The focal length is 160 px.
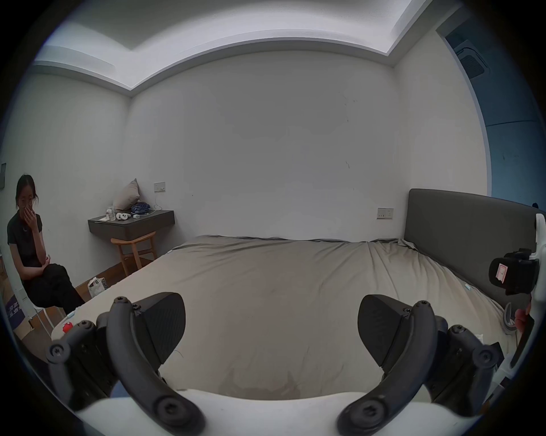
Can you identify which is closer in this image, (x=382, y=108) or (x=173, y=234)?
(x=382, y=108)

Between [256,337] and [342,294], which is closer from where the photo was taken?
[256,337]

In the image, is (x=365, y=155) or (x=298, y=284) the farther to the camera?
(x=365, y=155)

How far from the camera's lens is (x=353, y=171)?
1.19m

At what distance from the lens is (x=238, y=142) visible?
4.097 feet

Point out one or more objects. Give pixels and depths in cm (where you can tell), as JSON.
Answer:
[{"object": "wall shelf", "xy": [133, 226], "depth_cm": 94.5}, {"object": "grey headboard", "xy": [461, 233]}, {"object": "wooden chair", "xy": [135, 251], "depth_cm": 92.7}, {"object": "person", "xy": [30, 247]}]

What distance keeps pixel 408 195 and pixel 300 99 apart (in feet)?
4.22

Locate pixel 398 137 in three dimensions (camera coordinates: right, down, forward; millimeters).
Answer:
(1138, -740, 1052)

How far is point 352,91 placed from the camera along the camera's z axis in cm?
102.9

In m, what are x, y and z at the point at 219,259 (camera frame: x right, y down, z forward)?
(-0.337, 0.259, 0.965)

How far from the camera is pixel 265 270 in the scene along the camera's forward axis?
2.803 feet

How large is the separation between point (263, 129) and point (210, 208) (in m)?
0.83

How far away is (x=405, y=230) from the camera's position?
118.2cm

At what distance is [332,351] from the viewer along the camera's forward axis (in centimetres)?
34.7

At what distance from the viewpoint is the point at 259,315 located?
52.3cm

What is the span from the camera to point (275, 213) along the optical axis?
4.382ft

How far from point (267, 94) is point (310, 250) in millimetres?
1349

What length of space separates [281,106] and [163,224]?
1.49 meters
